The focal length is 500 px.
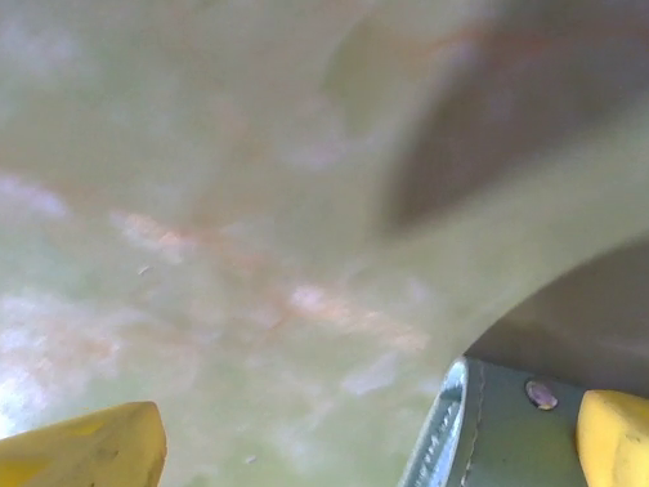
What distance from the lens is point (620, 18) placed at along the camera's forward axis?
8.2 centimetres

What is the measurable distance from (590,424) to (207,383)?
8.2cm

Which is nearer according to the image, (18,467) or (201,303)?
(18,467)

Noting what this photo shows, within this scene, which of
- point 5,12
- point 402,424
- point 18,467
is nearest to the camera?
point 18,467

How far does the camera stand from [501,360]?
0.358 ft

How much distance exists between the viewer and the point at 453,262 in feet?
0.34

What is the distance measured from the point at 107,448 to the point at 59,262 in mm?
51

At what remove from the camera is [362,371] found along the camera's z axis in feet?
0.38

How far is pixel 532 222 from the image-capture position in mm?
97

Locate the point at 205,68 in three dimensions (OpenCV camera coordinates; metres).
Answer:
(-0.022, -0.033, 0.095)

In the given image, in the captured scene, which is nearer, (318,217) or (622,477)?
(622,477)

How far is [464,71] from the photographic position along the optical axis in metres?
0.09

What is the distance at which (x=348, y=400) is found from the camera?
0.12 m

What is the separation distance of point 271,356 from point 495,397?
5.0cm

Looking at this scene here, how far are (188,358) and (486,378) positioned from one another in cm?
6.7

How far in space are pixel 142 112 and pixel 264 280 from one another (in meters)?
0.04

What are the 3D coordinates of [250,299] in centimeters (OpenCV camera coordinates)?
(-1.6, 1.2, 11.2)

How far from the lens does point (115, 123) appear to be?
10.1 cm

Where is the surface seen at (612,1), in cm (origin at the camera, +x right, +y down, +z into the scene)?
(5.0, -4.2, 8.1)

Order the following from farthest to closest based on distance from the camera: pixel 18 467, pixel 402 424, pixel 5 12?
pixel 402 424 → pixel 5 12 → pixel 18 467

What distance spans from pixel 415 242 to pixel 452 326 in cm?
2.1

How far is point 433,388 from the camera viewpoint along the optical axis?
0.11m
